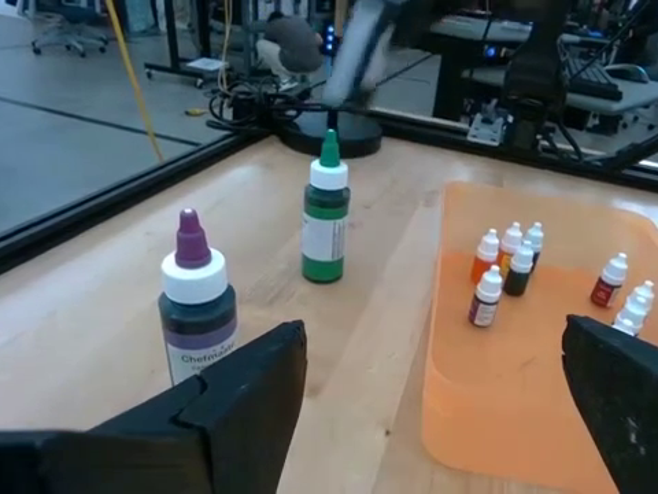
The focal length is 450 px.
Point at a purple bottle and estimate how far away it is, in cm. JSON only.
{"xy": [196, 301], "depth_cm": 20.2}
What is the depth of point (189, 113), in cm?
327.4
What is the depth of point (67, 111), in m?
2.951
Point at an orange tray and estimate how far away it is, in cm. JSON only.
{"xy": [503, 426], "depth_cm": 21.1}
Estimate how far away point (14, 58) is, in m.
3.907
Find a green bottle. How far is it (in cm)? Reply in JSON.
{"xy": [326, 192], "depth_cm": 32.3}
